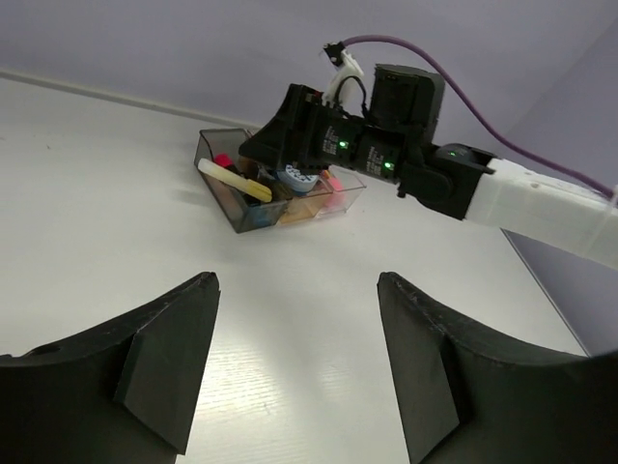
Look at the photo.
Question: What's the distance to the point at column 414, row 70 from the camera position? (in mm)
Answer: 348

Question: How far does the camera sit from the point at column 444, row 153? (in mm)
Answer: 365

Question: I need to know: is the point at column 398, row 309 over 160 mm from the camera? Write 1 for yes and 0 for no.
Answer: 0

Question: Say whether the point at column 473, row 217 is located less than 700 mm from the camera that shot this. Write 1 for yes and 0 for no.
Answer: 1

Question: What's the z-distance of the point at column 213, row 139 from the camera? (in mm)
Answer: 585

